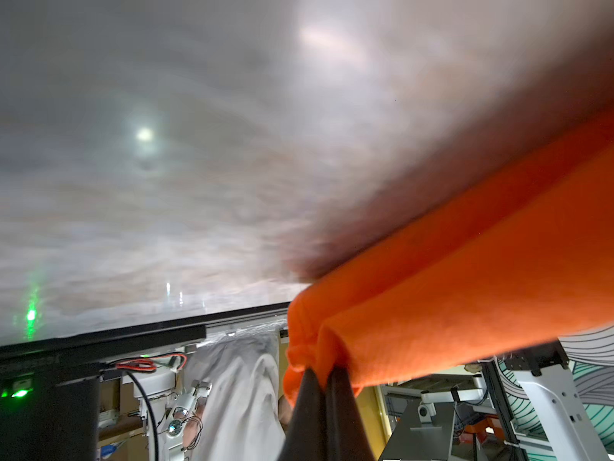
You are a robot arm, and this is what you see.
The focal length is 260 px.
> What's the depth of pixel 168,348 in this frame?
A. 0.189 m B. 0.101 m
A. 0.189 m
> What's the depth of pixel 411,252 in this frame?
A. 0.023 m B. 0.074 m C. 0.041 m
B. 0.074 m
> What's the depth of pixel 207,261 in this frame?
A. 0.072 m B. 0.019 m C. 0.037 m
A. 0.072 m
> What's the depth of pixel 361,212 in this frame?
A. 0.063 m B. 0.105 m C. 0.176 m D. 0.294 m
A. 0.063 m
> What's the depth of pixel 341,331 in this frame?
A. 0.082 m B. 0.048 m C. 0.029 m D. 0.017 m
A. 0.082 m
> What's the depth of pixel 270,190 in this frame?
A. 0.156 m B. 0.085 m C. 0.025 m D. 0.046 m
D. 0.046 m
